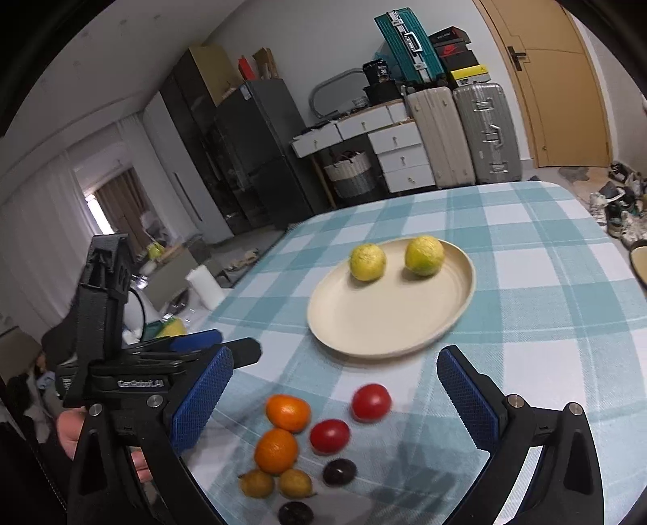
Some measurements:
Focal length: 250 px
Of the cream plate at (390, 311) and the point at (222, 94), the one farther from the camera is the point at (222, 94).
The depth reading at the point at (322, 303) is 0.32 m.
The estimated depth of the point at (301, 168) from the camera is 2.11 m.
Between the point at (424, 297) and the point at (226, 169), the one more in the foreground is the point at (424, 297).
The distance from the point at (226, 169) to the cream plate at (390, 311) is 2.79 m.
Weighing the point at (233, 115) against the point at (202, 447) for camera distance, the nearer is the point at (202, 447).
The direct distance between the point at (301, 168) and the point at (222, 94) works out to 1.25 m.
